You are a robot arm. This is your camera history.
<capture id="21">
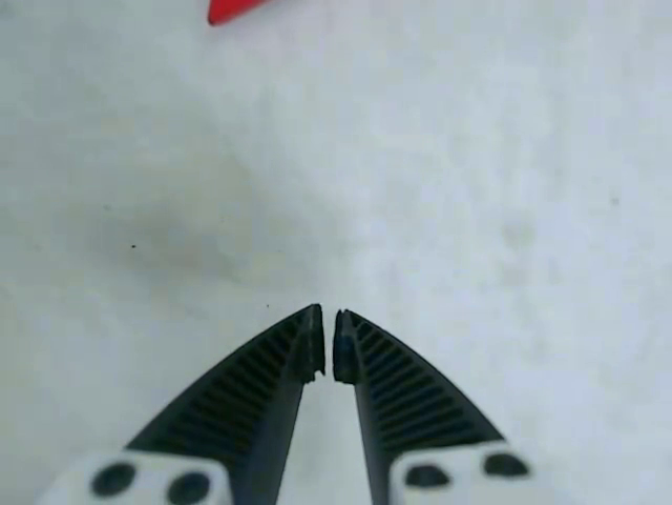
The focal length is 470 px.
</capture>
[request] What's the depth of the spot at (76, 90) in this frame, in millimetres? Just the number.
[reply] 109
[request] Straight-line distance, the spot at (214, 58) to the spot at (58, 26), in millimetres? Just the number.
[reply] 33
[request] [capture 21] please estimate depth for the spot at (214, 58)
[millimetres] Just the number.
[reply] 105
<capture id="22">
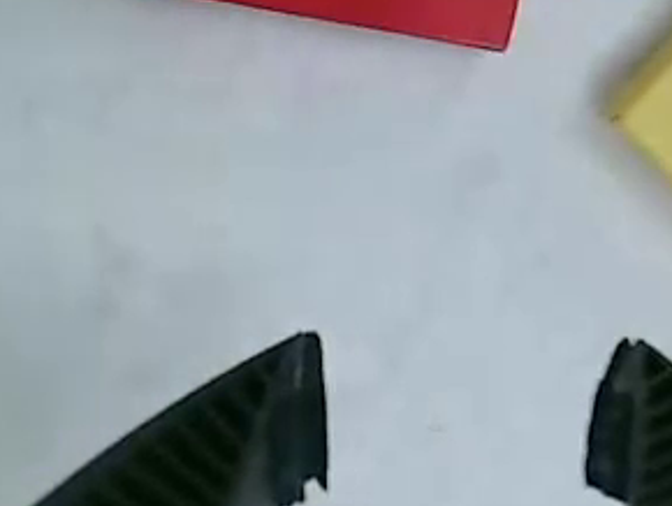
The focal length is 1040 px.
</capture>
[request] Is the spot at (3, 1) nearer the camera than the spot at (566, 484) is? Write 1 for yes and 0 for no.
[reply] 1
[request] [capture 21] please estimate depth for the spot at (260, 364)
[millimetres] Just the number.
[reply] 104
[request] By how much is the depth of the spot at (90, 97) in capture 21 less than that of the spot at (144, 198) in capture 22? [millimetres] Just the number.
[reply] 84
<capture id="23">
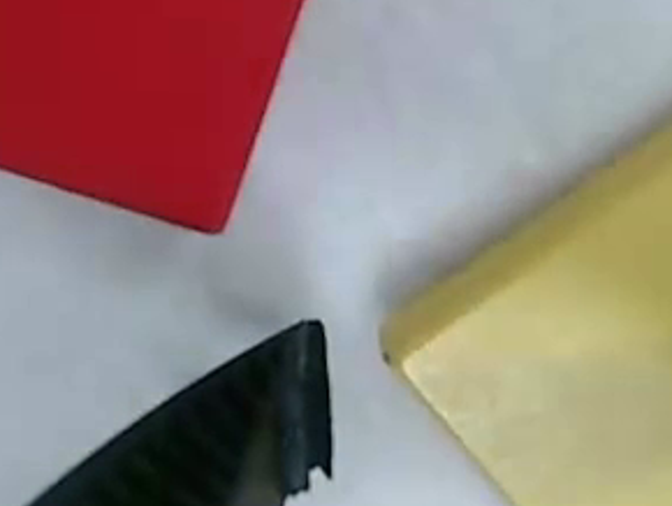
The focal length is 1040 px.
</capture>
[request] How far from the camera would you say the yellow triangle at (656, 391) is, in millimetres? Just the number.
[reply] 152
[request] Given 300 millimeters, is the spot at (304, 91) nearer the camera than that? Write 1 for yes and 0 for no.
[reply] 1
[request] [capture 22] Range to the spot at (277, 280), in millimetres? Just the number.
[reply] 202
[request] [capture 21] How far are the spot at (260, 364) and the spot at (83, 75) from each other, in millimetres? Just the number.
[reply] 76
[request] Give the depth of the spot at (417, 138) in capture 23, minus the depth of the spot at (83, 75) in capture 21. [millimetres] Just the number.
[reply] 30
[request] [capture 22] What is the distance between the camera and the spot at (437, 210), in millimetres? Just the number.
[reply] 203
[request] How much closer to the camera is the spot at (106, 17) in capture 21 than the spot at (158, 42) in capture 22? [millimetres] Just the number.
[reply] 81
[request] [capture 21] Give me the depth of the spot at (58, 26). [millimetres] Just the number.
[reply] 101
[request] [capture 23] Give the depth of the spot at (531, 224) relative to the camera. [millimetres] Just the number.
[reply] 143
